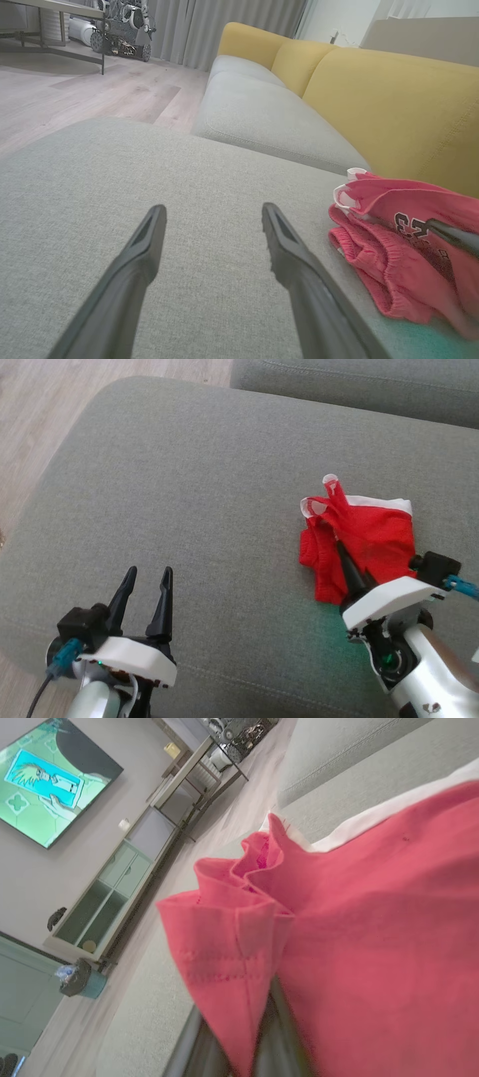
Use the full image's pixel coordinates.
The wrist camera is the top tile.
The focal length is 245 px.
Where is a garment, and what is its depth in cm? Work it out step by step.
Position in the image: (396, 249)
Endpoints: (401, 318), (444, 188)
Size in pixels = √((444 − 401)² + (318 − 188)²) = 137 px
Actual size ≈ 12.6 cm
Distance from the camera = focal length × actual size / size in pixels = 245 × 12.6 / 137 = 22.5 cm
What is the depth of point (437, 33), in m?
1.03
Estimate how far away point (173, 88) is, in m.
2.24
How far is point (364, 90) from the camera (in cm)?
94.7
